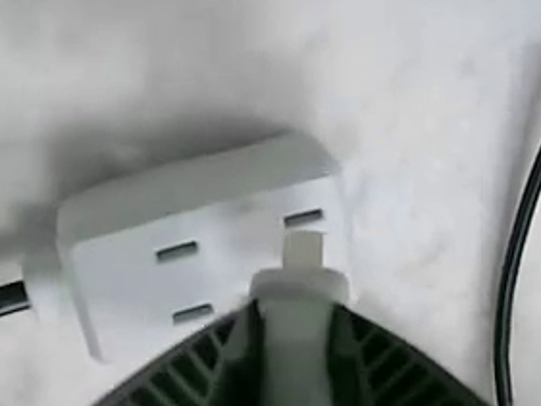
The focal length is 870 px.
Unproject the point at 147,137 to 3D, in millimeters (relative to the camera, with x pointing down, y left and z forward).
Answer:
(-12, 23, 163)

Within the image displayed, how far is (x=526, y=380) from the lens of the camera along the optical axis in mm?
208

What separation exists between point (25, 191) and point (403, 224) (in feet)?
0.246

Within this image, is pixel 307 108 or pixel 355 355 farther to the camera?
pixel 307 108

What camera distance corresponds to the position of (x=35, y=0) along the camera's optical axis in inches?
5.83

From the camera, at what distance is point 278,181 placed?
6.36 inches

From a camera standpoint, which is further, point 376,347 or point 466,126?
point 466,126

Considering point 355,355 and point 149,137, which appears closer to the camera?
point 355,355

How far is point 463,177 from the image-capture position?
0.591ft

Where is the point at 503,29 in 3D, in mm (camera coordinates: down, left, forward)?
(-34, -46, 169)

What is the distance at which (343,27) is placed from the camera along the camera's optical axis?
0.530 feet

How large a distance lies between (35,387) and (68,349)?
0.033 ft

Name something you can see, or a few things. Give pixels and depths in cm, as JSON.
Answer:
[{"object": "small white two-prong plug", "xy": [293, 374], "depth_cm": 12.2}, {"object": "white outlet block", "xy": [195, 241], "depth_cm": 16.4}]

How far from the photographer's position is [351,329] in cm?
12.2

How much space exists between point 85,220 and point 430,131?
6.9cm

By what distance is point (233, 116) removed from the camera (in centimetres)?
16.4

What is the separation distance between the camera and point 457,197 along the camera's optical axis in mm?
181
